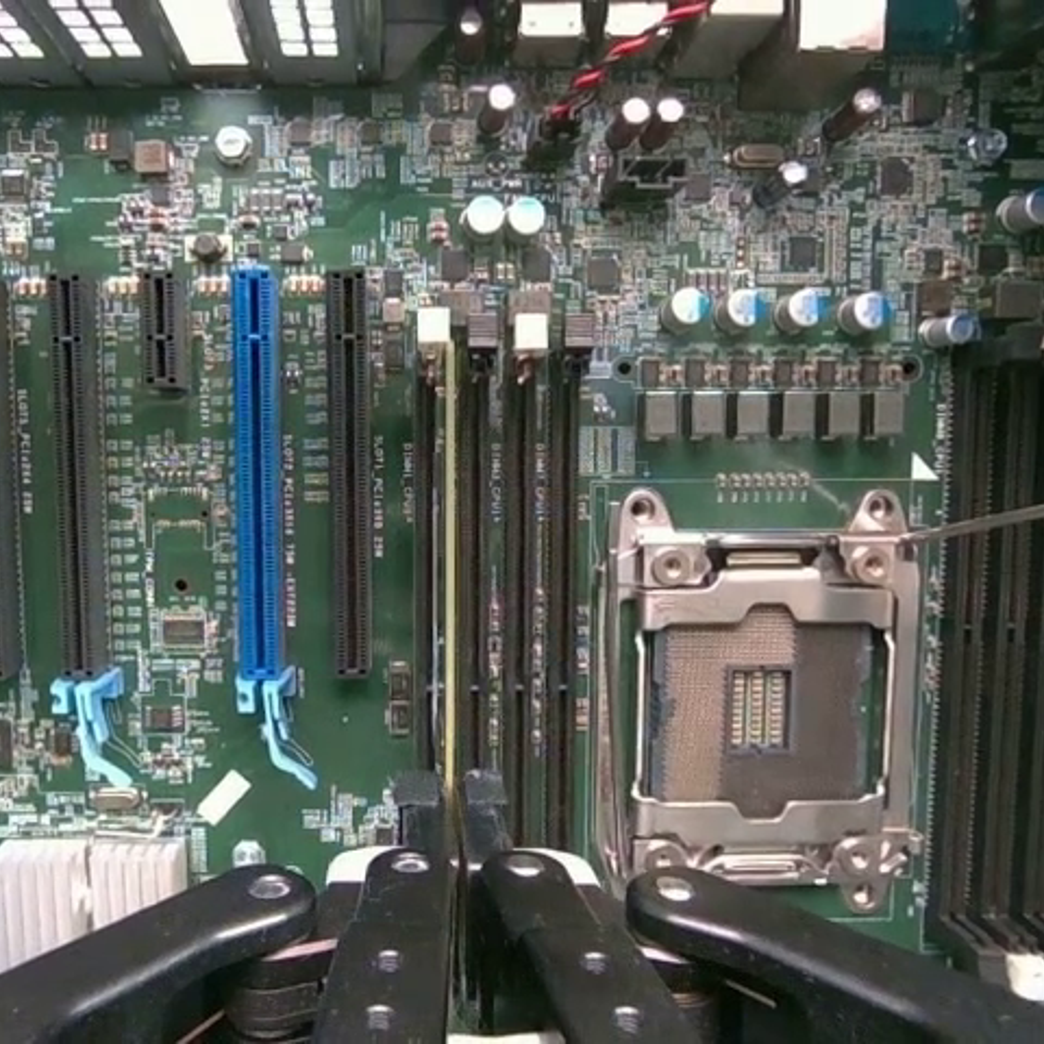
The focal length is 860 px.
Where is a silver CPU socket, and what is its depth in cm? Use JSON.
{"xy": [755, 651], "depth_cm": 19.9}
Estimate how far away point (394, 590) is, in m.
0.20
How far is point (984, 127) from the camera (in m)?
0.19
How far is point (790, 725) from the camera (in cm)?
20.1
